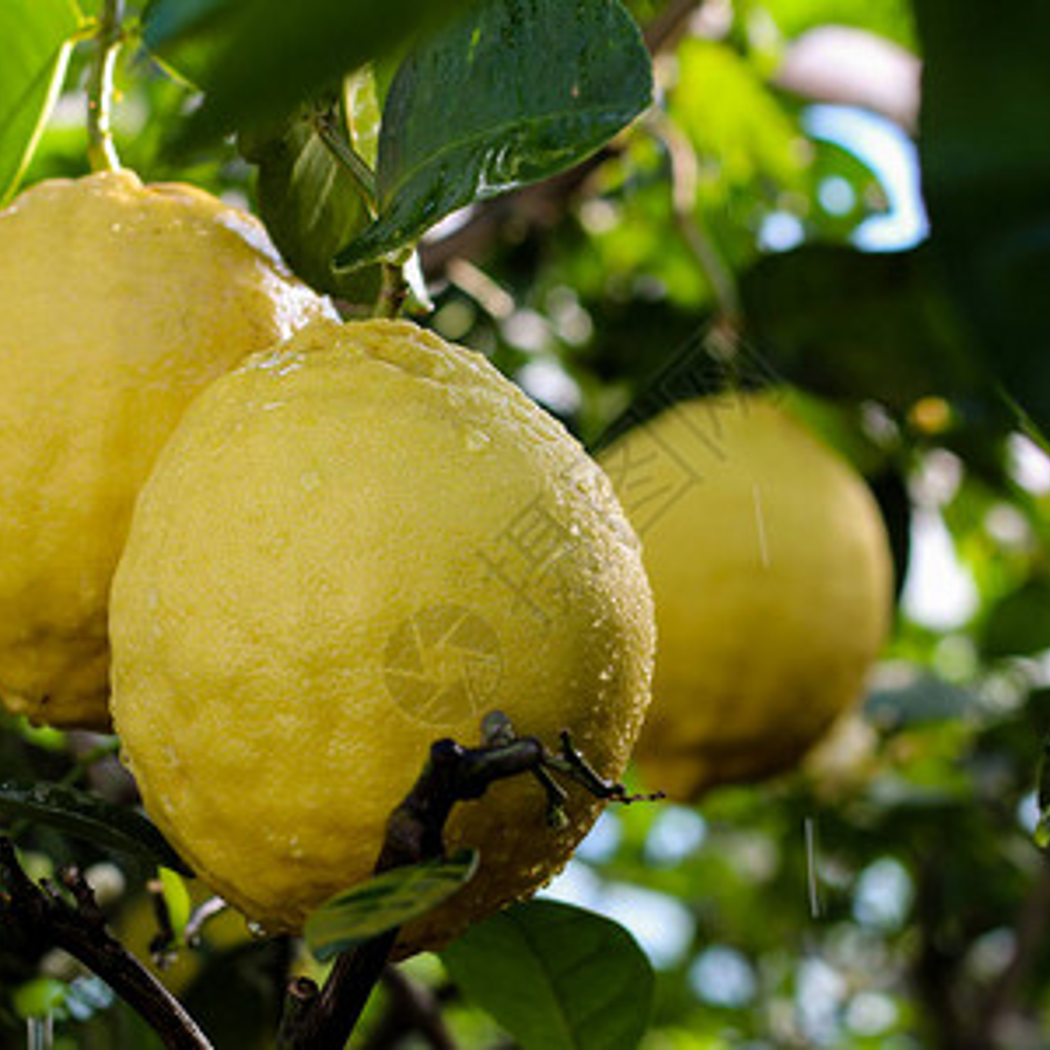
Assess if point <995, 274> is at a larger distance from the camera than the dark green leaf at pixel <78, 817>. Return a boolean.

false

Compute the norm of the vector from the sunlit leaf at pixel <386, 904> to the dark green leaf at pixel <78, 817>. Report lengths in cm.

around 10.2 cm

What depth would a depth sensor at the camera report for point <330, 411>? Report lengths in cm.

around 40.3 cm

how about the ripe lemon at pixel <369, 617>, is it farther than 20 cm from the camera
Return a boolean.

true

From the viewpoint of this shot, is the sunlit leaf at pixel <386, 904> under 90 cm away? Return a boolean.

true

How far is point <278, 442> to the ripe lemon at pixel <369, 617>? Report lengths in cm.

around 3.5 cm

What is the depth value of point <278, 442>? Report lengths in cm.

around 40.0 cm

